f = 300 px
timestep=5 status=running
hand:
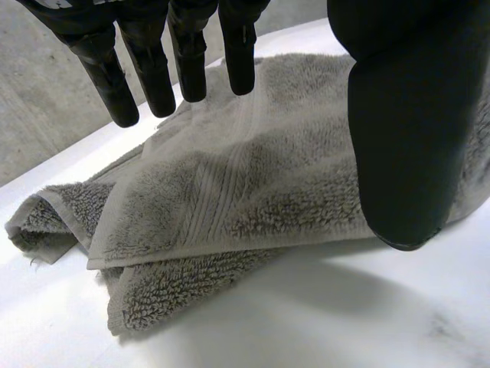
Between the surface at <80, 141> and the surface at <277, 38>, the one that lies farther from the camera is the surface at <277, 38>.
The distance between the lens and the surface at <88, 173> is 0.413 metres.
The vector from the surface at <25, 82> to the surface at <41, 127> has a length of 0.082 metres.
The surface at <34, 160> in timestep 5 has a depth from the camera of 0.567 metres.
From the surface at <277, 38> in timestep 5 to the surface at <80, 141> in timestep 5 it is 0.536 metres.
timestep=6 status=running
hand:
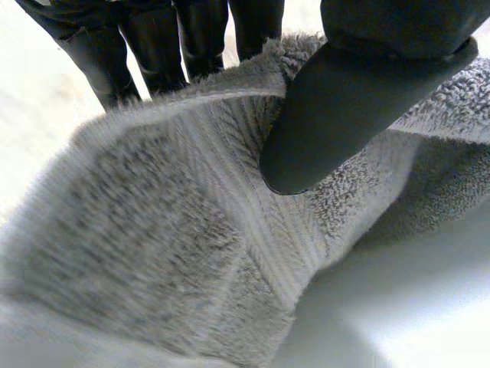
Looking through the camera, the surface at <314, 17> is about 0.616 metres away.
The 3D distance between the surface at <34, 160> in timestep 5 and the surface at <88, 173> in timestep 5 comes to 0.242 metres.
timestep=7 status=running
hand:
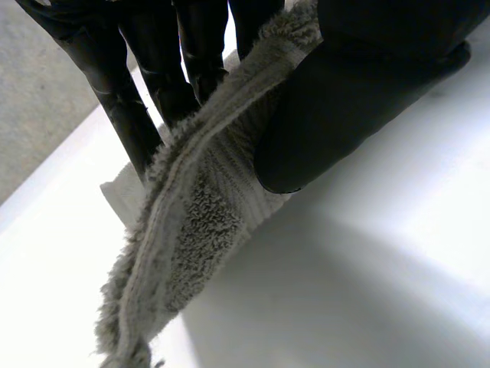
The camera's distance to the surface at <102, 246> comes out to 0.335 metres.
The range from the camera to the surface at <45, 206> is 0.495 metres.
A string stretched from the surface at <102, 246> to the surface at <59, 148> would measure 0.442 metres.
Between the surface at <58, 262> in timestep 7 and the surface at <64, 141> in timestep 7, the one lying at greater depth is the surface at <64, 141> in timestep 7.
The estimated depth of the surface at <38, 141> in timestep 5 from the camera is 0.567 metres.
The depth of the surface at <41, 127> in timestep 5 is 0.568 metres.
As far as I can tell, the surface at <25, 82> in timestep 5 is 0.540 metres from the camera.
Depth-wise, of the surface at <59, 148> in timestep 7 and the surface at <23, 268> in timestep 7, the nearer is the surface at <23, 268> in timestep 7.
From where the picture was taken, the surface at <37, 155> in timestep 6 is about 0.510 metres away.
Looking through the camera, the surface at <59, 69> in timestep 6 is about 0.509 metres away.
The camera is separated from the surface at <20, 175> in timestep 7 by 0.655 metres.
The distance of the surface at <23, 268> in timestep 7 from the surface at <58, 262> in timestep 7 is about 0.086 metres.
